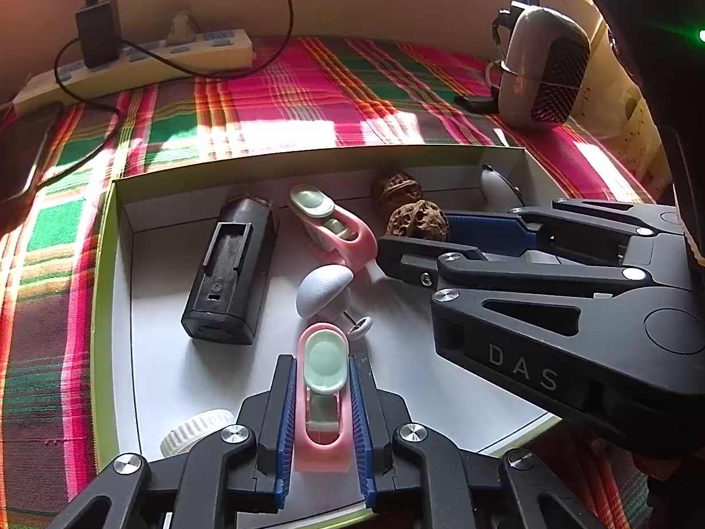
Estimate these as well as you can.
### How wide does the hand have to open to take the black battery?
That'd be about 0.028 metres.

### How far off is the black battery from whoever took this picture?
Roughly 0.124 metres from the viewpoint.

